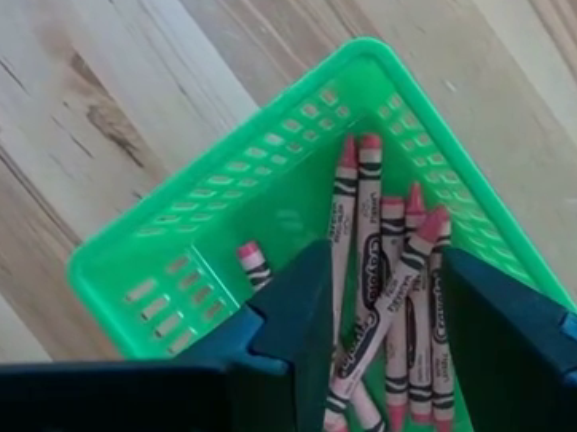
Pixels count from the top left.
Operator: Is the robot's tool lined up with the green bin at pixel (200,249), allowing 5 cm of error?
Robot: no
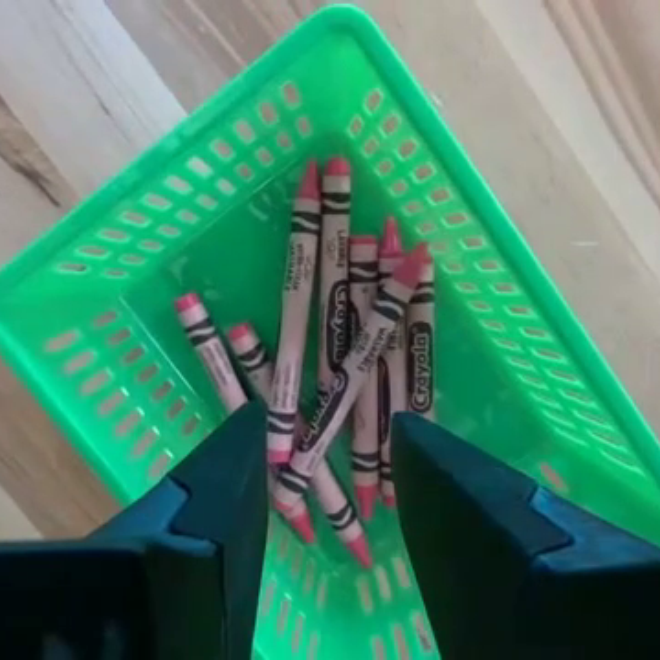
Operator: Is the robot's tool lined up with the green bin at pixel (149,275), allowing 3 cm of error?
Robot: no
